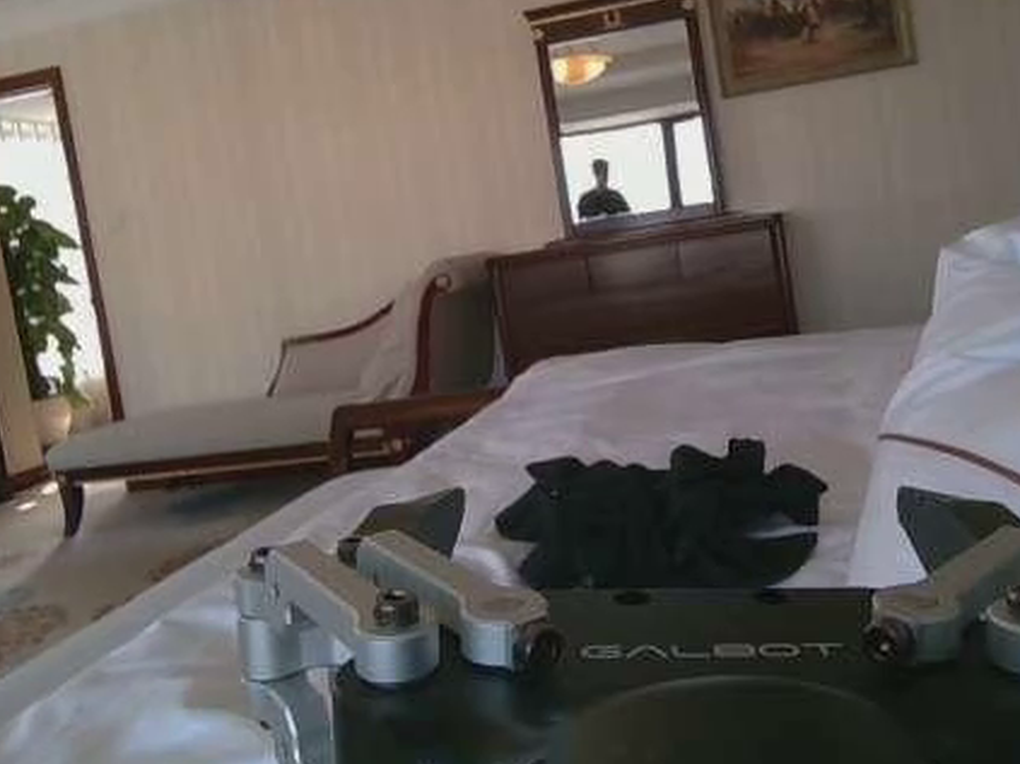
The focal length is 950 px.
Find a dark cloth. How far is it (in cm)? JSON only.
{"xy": [608, 524], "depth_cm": 81.2}
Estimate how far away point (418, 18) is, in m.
4.182
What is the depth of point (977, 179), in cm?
383.9
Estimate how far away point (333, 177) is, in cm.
432.1
